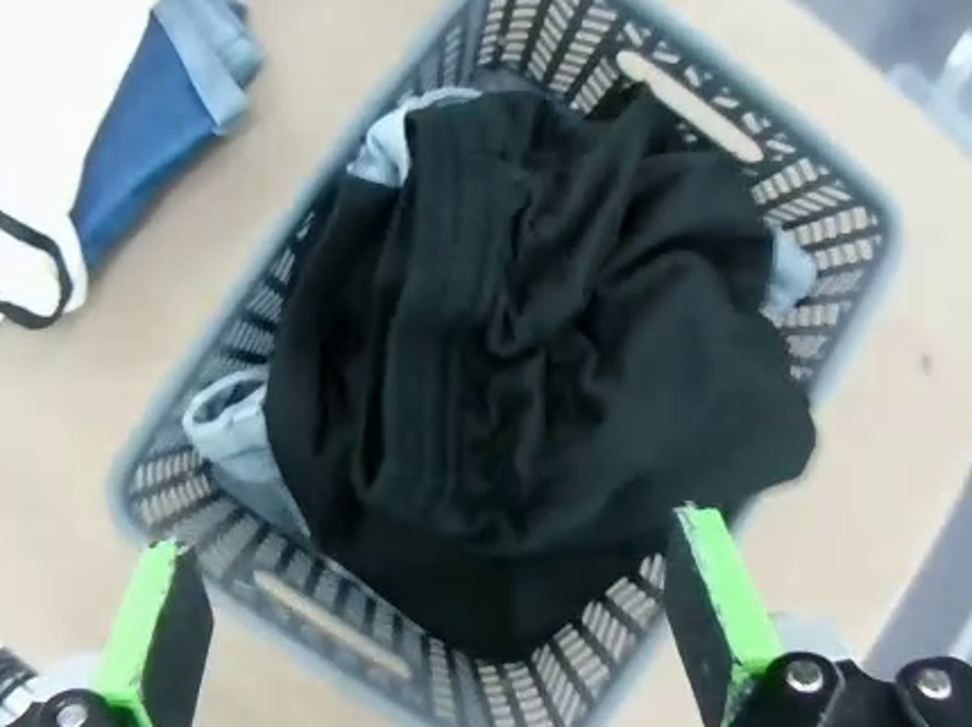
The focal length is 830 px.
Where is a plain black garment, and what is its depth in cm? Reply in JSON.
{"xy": [531, 361], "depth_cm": 31.5}
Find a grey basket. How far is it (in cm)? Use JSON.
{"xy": [542, 16], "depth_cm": 37.3}
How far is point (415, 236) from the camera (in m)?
0.30
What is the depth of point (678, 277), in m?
0.32
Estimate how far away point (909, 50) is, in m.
1.45
